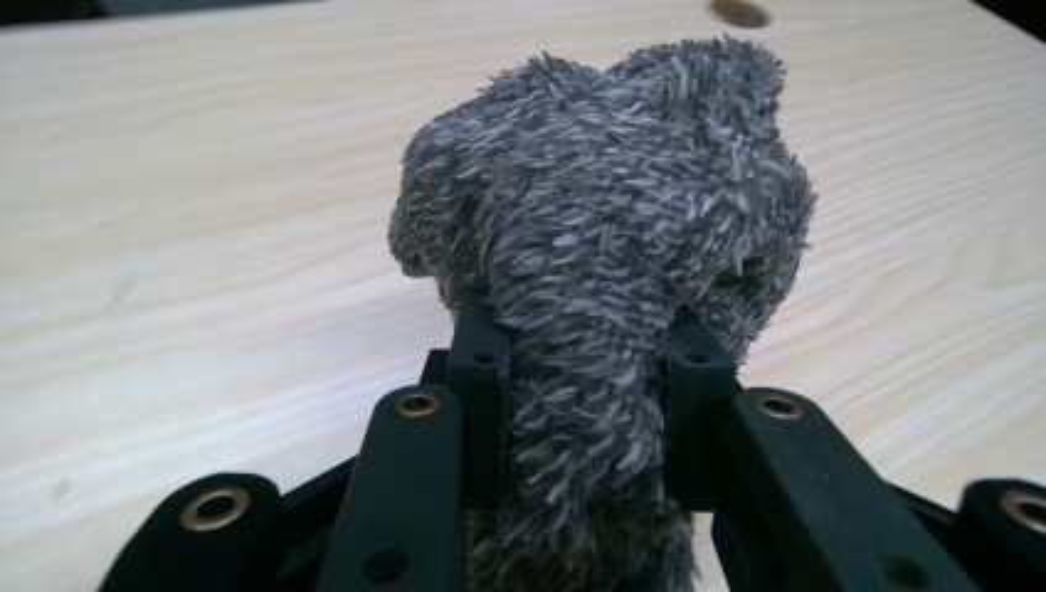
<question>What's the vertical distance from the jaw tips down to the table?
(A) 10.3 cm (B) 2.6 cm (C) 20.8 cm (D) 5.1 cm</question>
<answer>A</answer>
